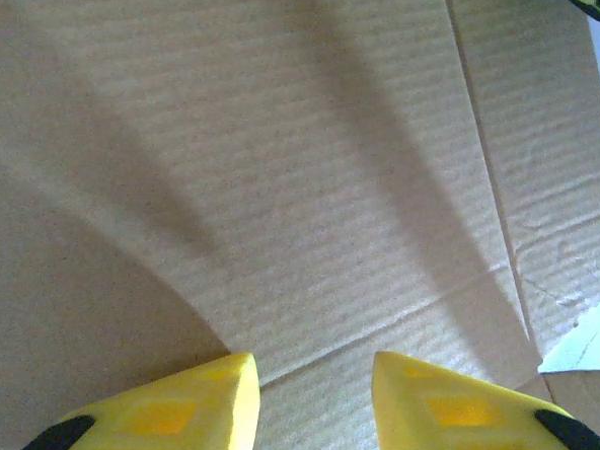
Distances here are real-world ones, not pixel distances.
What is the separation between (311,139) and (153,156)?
0.04 metres

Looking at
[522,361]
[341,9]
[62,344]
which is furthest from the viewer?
[522,361]

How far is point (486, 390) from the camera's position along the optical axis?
70mm

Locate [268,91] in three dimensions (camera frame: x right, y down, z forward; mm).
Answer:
(-8, -32, 95)

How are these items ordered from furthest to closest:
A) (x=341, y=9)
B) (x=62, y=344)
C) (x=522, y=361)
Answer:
(x=522, y=361), (x=341, y=9), (x=62, y=344)

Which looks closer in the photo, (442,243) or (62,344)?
(62,344)

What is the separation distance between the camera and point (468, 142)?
11.7 centimetres

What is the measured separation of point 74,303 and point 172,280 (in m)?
0.02

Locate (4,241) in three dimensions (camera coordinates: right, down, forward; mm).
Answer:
(-58, 3, 78)

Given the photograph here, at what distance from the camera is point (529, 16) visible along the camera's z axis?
0.416 ft

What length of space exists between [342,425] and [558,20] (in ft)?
0.48

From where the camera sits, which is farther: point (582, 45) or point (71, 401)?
point (582, 45)

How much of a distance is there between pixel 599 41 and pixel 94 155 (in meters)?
0.17

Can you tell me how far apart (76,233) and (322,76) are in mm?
67

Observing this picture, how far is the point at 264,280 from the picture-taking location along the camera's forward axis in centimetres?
9.5

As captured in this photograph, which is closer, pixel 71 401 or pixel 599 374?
pixel 71 401

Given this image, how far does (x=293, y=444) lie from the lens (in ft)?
0.32

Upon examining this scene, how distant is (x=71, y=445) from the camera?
0.188ft

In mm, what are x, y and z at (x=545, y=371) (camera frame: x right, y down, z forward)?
(82, 49, 130)

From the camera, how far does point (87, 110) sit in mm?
83

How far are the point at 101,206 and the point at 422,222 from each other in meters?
0.08

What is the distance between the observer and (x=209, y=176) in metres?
0.09

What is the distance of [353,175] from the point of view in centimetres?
10.3
